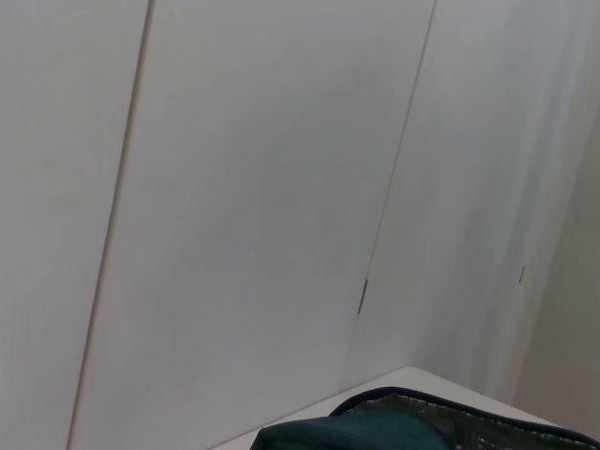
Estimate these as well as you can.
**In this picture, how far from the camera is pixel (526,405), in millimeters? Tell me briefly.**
The distance between the lens and pixel (526,405) is 1699 mm.

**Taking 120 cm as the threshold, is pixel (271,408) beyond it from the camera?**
No

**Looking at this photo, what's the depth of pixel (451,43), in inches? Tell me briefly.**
The camera sees pixel (451,43) at a depth of 28.1 in.

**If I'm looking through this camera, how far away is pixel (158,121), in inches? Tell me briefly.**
Relative to the camera, pixel (158,121) sits at a depth of 14.8 in.

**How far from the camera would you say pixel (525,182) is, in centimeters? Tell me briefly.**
The range from the camera to pixel (525,182) is 116.2 cm.

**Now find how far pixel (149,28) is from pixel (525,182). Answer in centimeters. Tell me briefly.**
Measured point to point, pixel (525,182) and pixel (149,28) are 97.0 cm apart.

